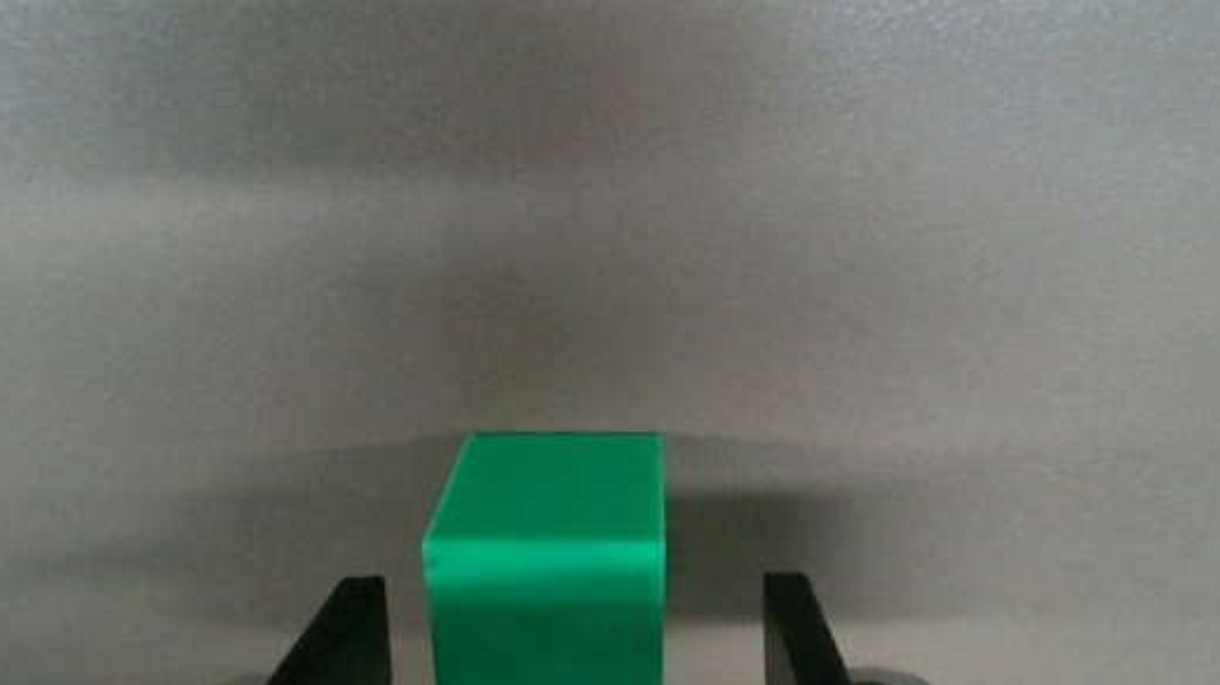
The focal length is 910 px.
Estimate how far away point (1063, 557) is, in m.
0.16
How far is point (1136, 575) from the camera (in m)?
0.16
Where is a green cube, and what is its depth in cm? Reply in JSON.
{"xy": [547, 615], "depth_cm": 13.0}
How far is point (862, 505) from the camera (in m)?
0.16
